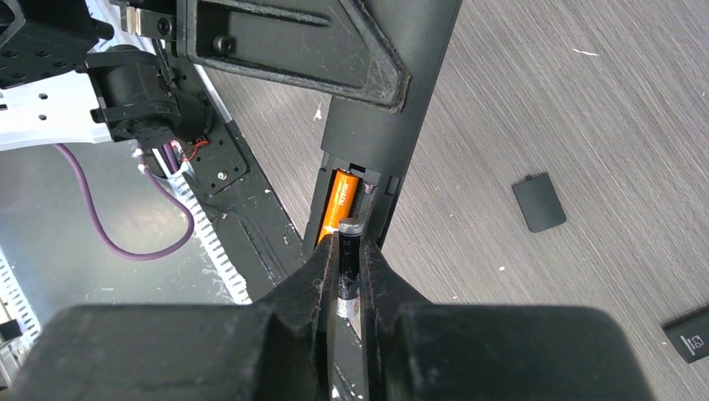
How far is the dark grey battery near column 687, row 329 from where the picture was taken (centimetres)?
approximately 35.3 centimetres
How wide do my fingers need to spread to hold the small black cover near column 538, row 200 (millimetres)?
approximately 39 millimetres
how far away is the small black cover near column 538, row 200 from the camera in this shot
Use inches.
approximately 15.1 inches
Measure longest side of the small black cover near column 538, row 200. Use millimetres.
approximately 58 millimetres
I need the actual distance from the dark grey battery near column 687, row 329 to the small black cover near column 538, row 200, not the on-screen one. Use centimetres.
approximately 18.7 centimetres
